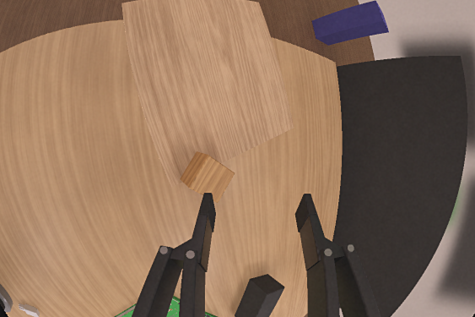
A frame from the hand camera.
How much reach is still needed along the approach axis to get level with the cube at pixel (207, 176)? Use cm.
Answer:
5.9
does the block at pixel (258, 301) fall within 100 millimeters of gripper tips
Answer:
No.
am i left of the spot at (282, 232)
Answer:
Yes.
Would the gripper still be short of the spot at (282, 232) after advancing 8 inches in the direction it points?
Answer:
No.
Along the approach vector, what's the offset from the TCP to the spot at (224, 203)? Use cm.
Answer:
7.9
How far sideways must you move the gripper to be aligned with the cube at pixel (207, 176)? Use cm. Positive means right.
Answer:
-4.9
